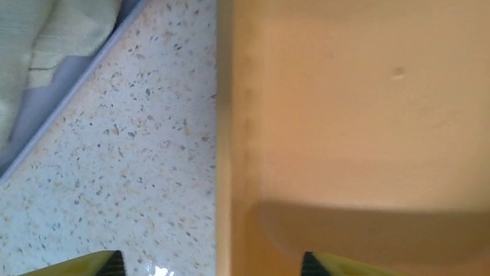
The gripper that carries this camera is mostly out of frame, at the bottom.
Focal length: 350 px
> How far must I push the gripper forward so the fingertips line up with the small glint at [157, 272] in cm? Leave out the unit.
8.3
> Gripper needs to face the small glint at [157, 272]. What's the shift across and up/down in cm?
left 3.4; down 9.3
